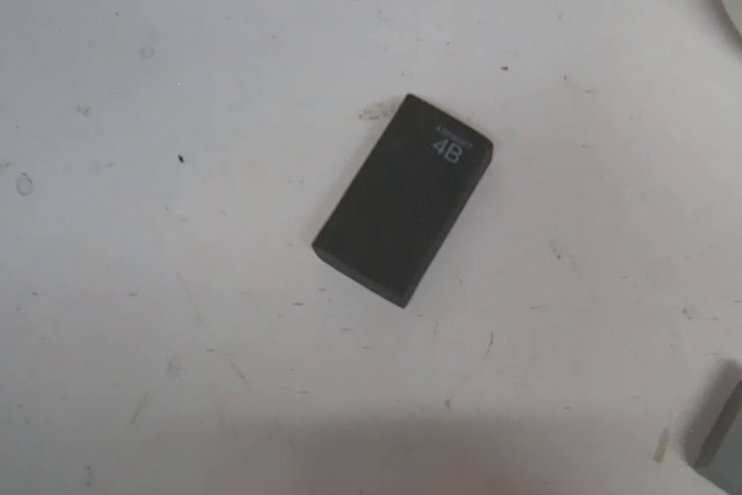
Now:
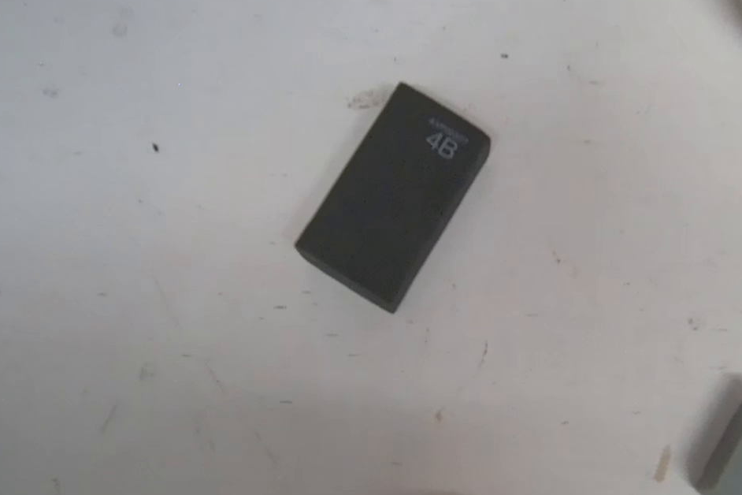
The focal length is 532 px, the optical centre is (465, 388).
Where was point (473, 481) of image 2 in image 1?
[481, 465]
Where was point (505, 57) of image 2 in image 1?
[505, 69]
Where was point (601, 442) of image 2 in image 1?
[602, 426]
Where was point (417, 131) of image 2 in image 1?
[424, 138]
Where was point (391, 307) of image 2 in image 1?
[402, 302]
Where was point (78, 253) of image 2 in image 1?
[109, 257]
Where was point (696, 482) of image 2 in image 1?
[694, 462]
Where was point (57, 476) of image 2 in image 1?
[89, 464]
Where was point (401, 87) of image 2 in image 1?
[409, 99]
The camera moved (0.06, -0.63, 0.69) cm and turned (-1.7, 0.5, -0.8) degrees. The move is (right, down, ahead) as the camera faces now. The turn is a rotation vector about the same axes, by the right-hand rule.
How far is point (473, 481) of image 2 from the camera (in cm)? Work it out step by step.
In image 1: (481, 465)
Lens distortion: small
Without the rotation = (481, 465) rotated by (1.7, -0.5, 0.8) degrees = (475, 449)
Disparity in y = 449 - 481 = -32 px
Pixels from centre = 449 - 388 = 61 px
Depth = (focal length * move down - pixels from centre * move ahead) / disparity = (532 * (-0.63) - 61 * 0.69) / (-32) = (-335.16 - 42.09) / (-32) = -377.25 / (-32) = 11.8 cm
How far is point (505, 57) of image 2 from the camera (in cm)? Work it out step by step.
In image 1: (505, 69)
Lens distortion: small, but non-square pixels can throw off triangulation
Depth by eye ~ 13.4 cm
